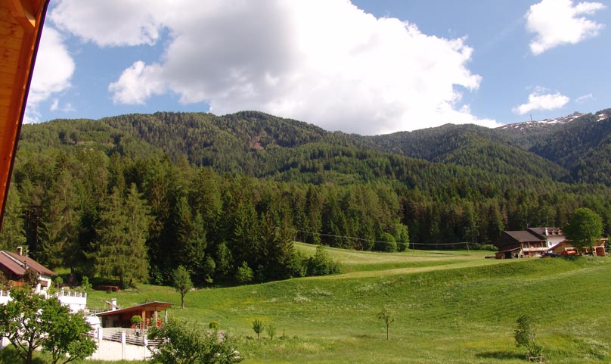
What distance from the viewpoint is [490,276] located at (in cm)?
5997

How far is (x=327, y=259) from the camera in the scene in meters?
76.6

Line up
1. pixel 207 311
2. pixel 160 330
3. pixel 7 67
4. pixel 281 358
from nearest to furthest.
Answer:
pixel 7 67 < pixel 160 330 < pixel 281 358 < pixel 207 311

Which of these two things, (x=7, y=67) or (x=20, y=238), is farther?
(x=20, y=238)

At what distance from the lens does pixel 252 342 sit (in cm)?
3553

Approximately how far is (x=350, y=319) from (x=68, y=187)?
55.1 m

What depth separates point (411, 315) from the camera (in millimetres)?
49812

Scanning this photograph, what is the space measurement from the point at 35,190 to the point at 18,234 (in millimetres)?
13295

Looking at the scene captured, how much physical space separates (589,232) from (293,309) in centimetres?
4866

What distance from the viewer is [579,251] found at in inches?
2682

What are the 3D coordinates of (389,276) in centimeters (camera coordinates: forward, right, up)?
(6550, 1340, -1515)

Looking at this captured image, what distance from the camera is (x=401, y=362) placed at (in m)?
27.5

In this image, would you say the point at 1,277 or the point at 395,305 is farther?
the point at 395,305

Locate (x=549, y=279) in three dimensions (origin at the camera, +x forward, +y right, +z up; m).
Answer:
(53.41, 31.88, -12.75)

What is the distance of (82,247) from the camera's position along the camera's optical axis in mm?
70562

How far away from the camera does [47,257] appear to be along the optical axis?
64.4 metres

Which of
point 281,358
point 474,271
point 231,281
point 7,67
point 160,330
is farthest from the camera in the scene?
point 231,281

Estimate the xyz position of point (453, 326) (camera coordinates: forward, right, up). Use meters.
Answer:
(43.47, 15.73, -15.37)

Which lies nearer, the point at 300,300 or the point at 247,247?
the point at 300,300

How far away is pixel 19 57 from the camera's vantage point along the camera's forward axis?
127 inches

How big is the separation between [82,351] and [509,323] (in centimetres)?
3927

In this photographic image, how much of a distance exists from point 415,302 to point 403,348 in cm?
2236

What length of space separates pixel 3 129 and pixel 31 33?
36.4 inches
